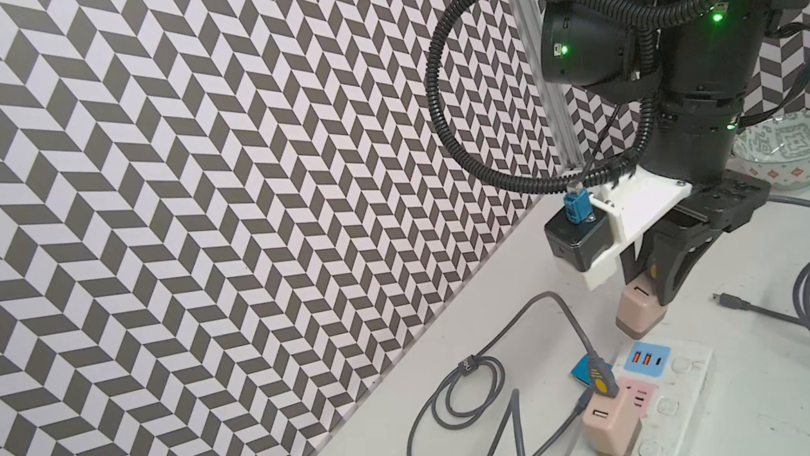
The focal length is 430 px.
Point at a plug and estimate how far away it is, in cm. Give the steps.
Position in the image: (611, 413)
Edge pixels: (585, 432), (641, 425)
Apparent size = sqrt((641 - 585)^2 + (432 - 425)^2) = 56 px
Actual size: about 4.7 cm
Distance = focal length * actual size / apparent size = 430 * 4.7 / 56 = 36.1 cm
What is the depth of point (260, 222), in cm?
50.5
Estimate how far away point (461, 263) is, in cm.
70.9
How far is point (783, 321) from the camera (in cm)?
40.5
